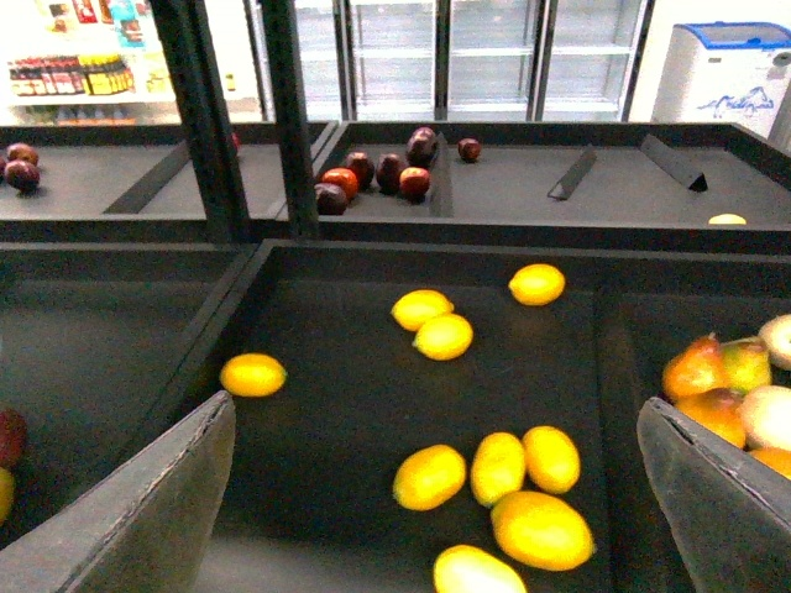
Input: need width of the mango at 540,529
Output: Approx. 6.8 centimeters
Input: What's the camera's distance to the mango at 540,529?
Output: Approx. 45.0 centimeters
